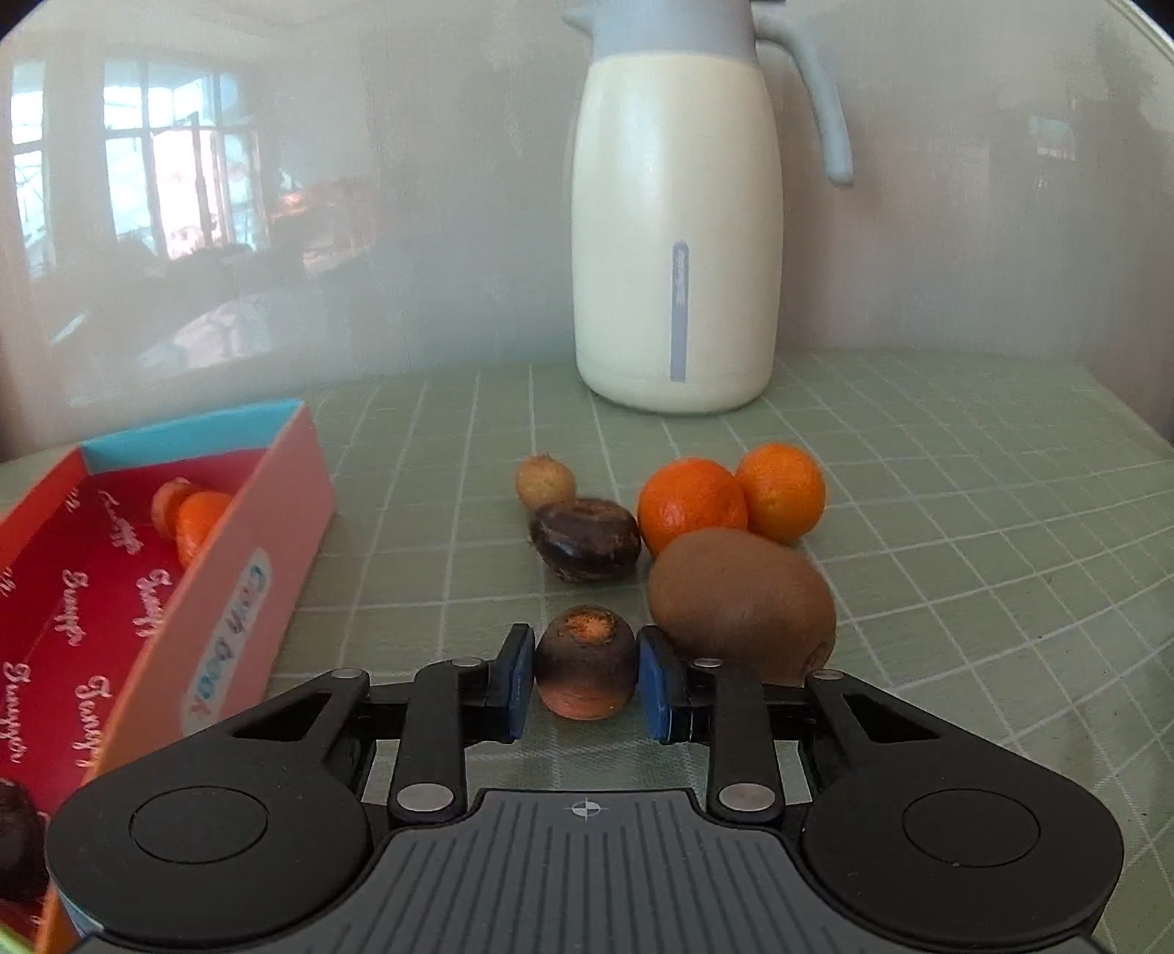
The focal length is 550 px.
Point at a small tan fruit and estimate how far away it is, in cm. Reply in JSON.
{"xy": [544, 480], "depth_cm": 22.5}
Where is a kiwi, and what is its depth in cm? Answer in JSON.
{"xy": [740, 601], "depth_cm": 13.4}
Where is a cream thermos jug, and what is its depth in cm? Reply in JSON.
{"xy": [675, 234], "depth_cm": 25.3}
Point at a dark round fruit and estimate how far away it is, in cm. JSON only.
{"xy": [587, 539], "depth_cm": 18.8}
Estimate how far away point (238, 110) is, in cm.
27.2
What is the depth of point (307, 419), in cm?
21.6
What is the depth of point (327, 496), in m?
0.237
